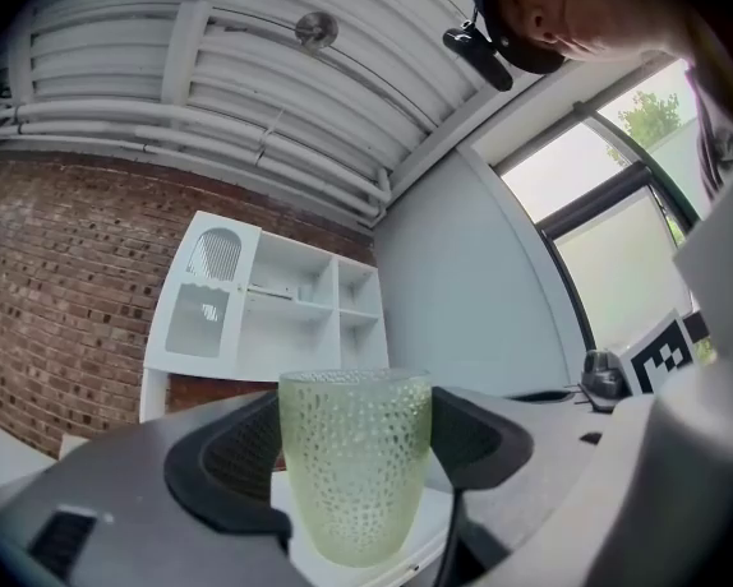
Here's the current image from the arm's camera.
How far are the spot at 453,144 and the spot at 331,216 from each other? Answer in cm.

114.1 cm

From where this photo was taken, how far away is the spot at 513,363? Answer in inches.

29.1 in

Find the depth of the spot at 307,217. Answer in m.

1.458 m

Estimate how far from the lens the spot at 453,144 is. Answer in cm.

119.2 cm

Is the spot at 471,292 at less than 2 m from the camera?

yes

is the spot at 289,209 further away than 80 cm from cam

yes

